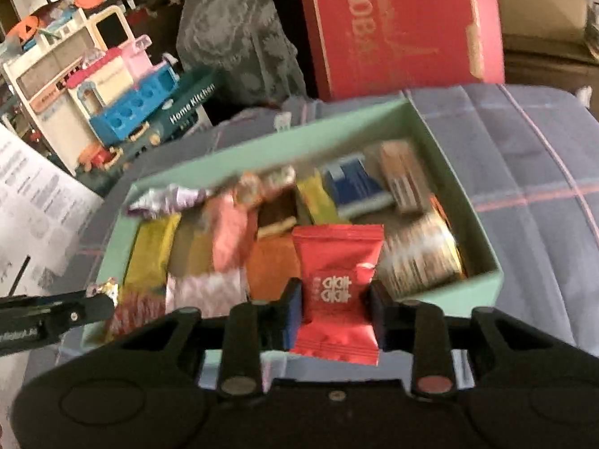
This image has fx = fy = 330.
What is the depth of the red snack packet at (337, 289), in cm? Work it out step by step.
Real size ~ 6.4 cm
Opposite edges: (336, 360), (338, 224)
Size in pixels = sqrt((338 - 336)**2 + (360 - 224)**2) = 136 px
Depth = focal length * real size / size in pixels = 330 * 6.4 / 136 = 15.5 cm
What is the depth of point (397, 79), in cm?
54.1
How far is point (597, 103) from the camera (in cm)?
50.4
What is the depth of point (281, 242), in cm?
30.7
